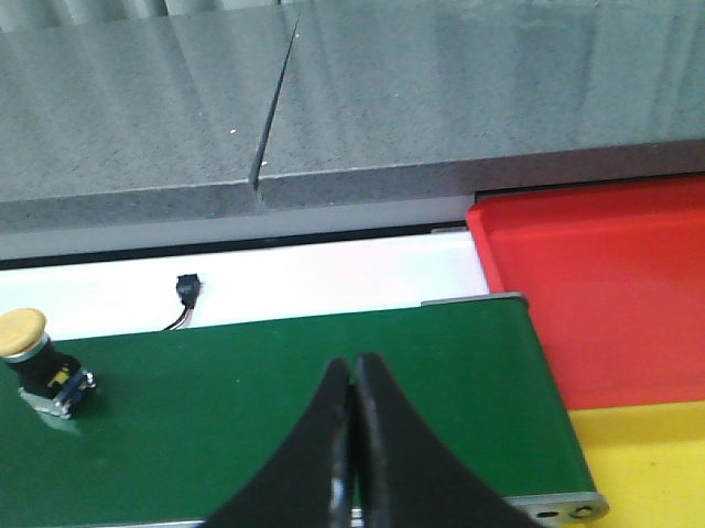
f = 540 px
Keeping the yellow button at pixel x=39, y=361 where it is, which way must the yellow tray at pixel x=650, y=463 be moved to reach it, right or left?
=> left
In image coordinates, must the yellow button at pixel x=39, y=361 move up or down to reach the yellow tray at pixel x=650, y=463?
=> down
